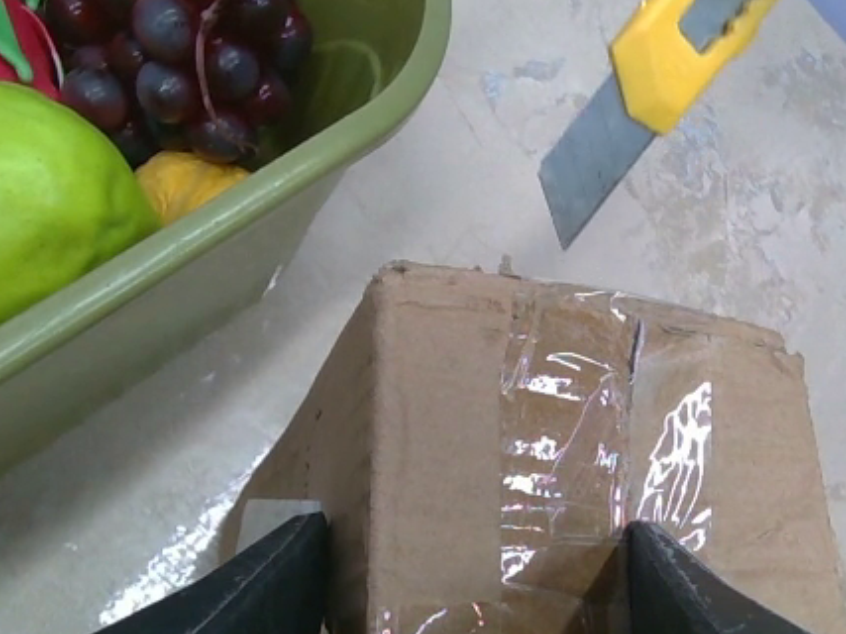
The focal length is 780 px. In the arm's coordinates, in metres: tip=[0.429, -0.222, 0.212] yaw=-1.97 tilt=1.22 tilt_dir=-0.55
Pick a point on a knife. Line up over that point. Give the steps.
Knife: pixel (700, 16)
Spot straight below the gripper: (475, 536)
Error right in the picture ≈ 0.031 m
Error up in the picture ≈ 0.100 m
Picture right, in the arm's axes = (cos(yaw), sin(yaw)) = (cos(-1.97), sin(-1.97)) = (-0.389, -0.921)
Picture up, in the arm's axes = (-sin(yaw), cos(yaw)) = (0.921, -0.389)
Move = error right * picture right + error up * picture up = 0.031 * (-0.389, -0.921) + 0.100 * (0.921, -0.389) = (0.080, -0.067) m
Target = tip + move = (0.429, -0.222) + (0.080, -0.067) = (0.509, -0.289) m
Distance to move = sqrt(0.080^2 + (-0.067)^2) = 0.104 m
Already lined up (within 0.02 m)? 0.104 >= 0.02, so no
